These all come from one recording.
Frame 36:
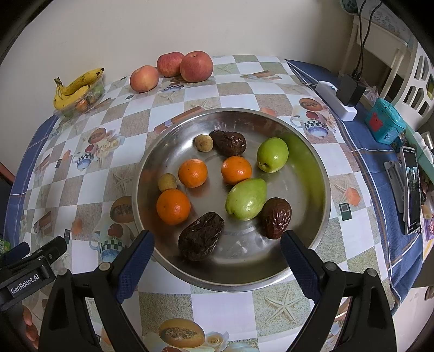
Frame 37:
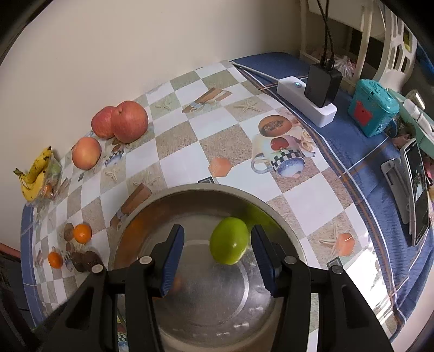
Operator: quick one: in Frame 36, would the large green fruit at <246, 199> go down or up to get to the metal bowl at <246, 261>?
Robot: down
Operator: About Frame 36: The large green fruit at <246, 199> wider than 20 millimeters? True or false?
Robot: true
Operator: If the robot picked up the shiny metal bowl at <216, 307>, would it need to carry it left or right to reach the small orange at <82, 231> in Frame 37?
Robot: left
